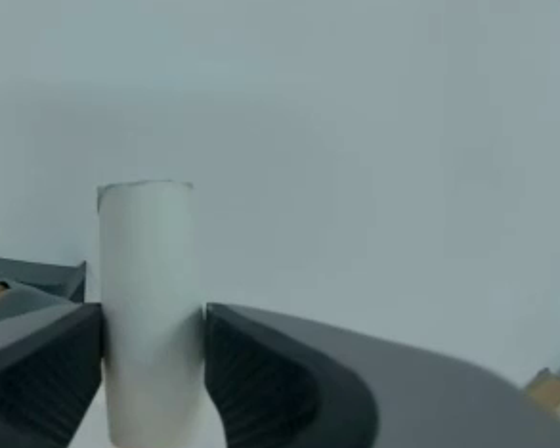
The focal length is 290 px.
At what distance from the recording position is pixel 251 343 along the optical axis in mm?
90

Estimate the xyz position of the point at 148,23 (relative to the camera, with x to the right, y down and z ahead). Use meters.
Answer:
(-0.154, -0.265, 0.295)

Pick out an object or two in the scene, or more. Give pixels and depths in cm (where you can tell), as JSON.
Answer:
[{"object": "bare cardboard tube", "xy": [146, 261], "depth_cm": 10.3}, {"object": "holder", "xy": [6, 274]}]

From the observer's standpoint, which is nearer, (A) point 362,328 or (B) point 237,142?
(B) point 237,142

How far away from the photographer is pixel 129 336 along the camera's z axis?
0.331 feet

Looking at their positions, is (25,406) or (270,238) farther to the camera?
(270,238)

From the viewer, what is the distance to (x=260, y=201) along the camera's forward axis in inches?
15.33

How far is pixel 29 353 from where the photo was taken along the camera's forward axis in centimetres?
5.5

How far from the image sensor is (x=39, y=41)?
0.235m

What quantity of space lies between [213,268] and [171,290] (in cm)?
27.4

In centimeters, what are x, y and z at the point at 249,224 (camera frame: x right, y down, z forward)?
(-3.9, 0.2, 38.8)

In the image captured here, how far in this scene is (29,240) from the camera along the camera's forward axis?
274 mm

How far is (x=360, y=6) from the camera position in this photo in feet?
1.395

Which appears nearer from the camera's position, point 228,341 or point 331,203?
point 228,341

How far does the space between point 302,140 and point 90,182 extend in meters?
0.289

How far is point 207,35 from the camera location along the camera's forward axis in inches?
13.02

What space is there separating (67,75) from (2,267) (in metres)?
0.263

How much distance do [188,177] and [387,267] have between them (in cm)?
33.8
